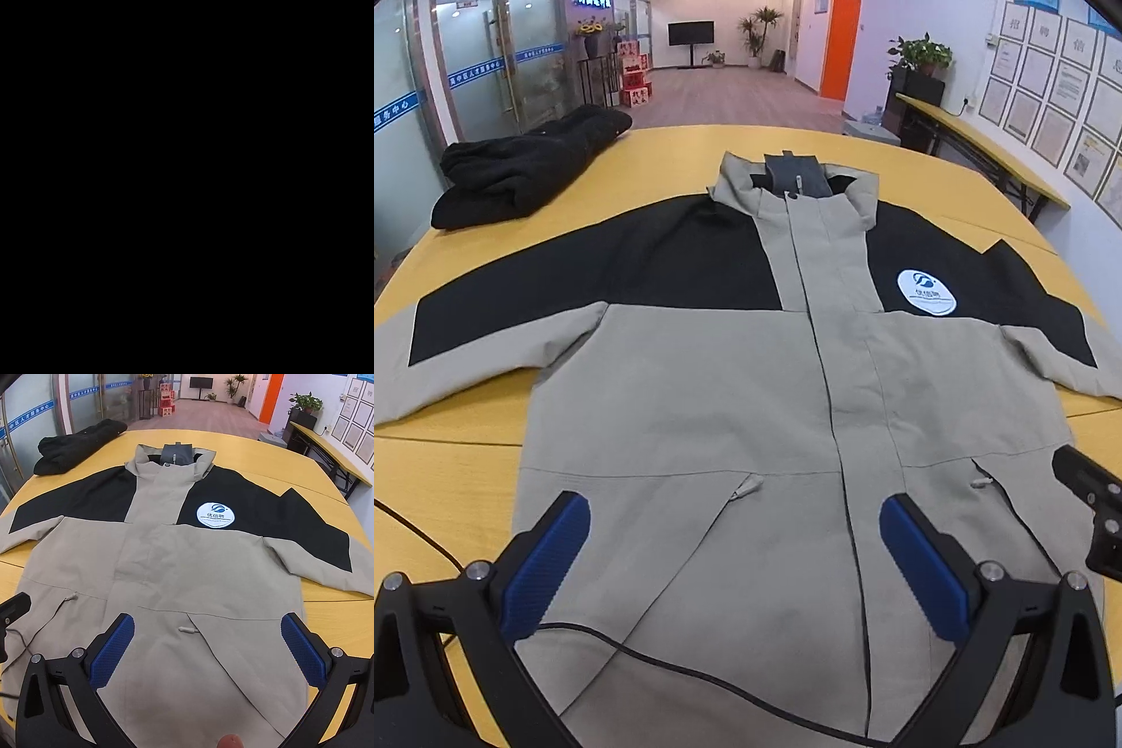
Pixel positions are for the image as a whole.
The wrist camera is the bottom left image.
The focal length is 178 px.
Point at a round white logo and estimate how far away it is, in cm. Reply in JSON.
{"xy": [215, 515], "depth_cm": 34.0}
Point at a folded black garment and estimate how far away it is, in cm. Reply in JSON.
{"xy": [78, 447], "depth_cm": 42.1}
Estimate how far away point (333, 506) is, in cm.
47.9
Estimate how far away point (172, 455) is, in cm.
43.4
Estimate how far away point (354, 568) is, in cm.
34.4
